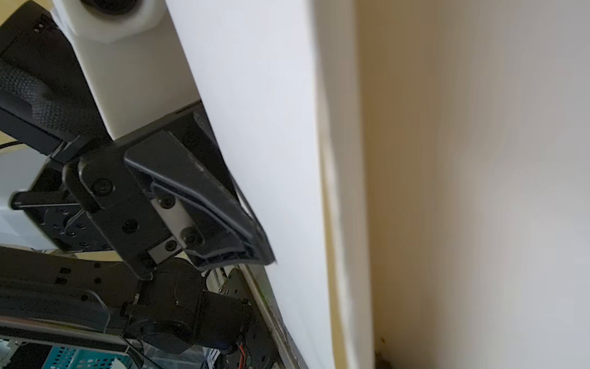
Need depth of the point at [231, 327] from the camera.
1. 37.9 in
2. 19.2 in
2. 19.2 in
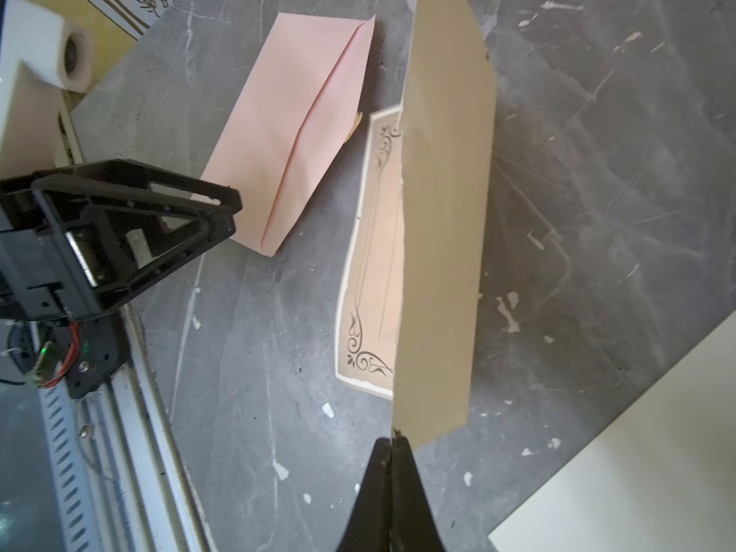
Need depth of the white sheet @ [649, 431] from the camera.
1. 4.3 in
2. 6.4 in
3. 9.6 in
2. 6.4 in
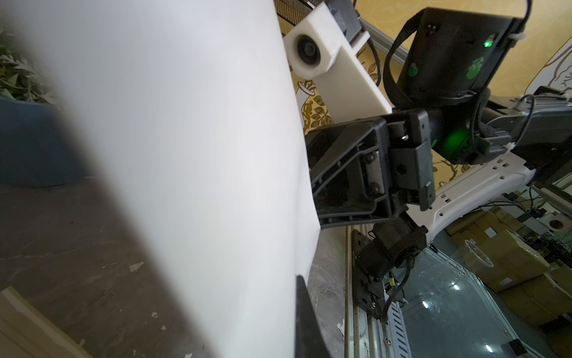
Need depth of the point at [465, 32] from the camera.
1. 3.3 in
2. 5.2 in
2. 5.2 in
